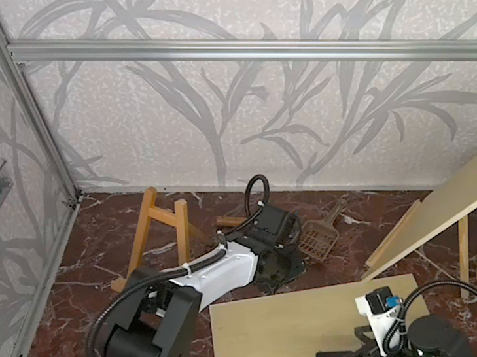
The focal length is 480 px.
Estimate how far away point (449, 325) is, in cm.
60.2
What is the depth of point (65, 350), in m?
0.955
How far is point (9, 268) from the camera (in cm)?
100.7
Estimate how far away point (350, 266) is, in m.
1.088
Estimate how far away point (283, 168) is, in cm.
122.4
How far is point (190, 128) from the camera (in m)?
1.130
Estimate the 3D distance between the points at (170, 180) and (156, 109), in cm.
21.4
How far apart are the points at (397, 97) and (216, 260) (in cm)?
63.8
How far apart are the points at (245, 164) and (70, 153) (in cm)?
42.4
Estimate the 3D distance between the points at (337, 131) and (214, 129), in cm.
29.1
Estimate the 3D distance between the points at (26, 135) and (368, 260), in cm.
80.0
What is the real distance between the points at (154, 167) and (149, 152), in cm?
4.7
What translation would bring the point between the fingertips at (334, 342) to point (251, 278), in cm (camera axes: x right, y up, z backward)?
-13.2, 10.5, 2.2
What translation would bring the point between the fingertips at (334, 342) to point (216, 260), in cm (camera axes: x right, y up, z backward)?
-17.5, 13.8, 10.5
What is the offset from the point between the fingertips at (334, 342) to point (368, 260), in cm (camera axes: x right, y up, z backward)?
9.4, 11.9, -22.2
